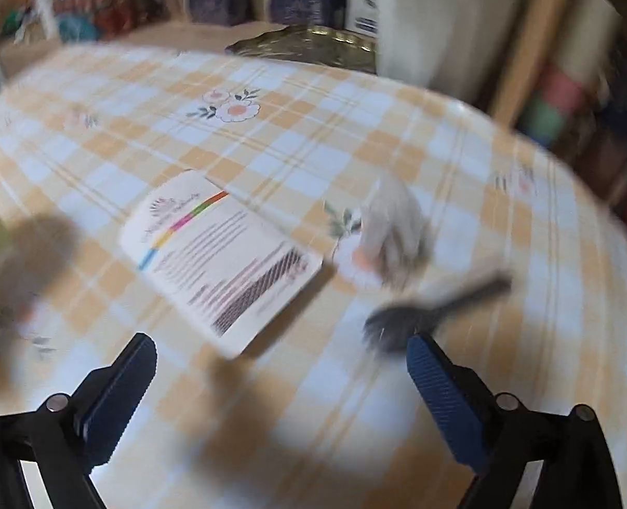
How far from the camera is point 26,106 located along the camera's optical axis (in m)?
0.265

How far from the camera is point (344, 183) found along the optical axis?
0.210m

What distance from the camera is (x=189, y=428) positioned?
4.70 inches

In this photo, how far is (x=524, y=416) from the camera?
2.39 inches

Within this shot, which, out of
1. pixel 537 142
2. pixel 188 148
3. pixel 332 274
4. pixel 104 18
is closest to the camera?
pixel 332 274

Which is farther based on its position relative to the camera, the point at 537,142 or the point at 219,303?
the point at 537,142

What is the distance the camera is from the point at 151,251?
0.160 m

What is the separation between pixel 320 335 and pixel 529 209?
203 mm

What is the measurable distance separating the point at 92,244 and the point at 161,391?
4.14 inches

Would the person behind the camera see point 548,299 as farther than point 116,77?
No

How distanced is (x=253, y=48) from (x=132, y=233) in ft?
1.216

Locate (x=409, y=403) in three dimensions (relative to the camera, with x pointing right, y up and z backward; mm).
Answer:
(47, -70, -136)

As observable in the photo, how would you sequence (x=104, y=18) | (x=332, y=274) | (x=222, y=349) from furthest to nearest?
(x=104, y=18) > (x=332, y=274) > (x=222, y=349)

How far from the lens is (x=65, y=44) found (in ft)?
1.504

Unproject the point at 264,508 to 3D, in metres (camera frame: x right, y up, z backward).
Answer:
(-0.018, -0.109, -0.104)

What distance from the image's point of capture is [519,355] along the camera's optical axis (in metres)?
0.152

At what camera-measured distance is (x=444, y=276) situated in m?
0.177

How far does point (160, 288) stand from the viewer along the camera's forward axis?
0.505ft

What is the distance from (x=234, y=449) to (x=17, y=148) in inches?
13.95

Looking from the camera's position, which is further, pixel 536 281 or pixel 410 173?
pixel 410 173

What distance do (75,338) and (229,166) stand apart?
0.149 meters

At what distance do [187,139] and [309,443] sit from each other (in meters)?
0.223

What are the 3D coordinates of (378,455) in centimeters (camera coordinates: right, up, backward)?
(3.1, -9.0, -12.2)
